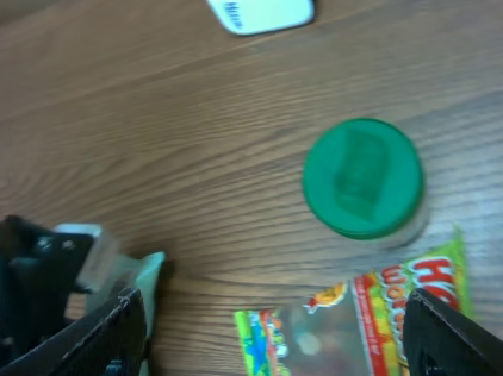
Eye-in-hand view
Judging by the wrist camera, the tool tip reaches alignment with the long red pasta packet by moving down.
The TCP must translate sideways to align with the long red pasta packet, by 2.9 centimetres to the right.
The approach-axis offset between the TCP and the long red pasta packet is 9.8 centimetres.
